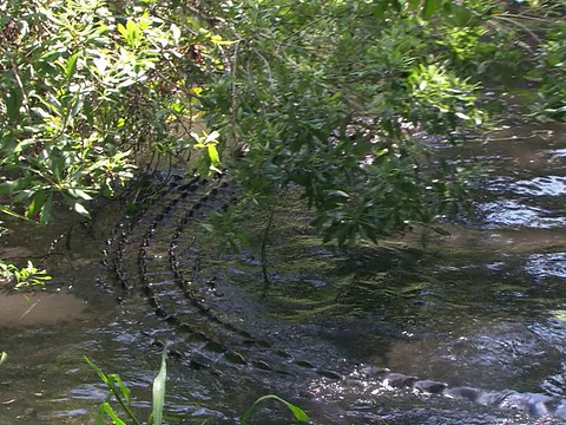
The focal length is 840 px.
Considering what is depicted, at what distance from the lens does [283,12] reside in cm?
486

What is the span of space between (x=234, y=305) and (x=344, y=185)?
1403 millimetres

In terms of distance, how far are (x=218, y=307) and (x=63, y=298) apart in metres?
1.09

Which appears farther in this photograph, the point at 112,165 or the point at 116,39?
the point at 116,39

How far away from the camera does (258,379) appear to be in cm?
480

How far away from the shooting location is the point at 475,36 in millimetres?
4564

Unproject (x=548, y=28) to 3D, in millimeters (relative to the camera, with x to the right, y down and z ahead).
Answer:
(1485, -1024, 4716)

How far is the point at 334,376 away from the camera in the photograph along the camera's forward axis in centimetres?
479

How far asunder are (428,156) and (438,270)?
52.2 inches

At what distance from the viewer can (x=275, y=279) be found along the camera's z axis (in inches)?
235

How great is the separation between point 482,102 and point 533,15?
2.33 ft

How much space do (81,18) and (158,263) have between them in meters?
2.63

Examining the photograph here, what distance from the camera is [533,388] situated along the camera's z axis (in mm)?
4590

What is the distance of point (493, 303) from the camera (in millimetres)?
5461

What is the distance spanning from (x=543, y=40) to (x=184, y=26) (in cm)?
204

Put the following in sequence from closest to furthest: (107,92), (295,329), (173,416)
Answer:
(107,92), (173,416), (295,329)

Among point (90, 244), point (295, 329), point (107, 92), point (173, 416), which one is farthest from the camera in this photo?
point (90, 244)

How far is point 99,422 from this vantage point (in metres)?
3.25

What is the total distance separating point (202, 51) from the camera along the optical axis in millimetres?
5238

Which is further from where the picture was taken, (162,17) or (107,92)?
(162,17)

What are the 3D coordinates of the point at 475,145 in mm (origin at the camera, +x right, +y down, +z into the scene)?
(1829, -632, 8008)

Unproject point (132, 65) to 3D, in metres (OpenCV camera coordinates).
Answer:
(-0.67, -0.66, 3.77)

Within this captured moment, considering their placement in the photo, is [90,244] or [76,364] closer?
[76,364]
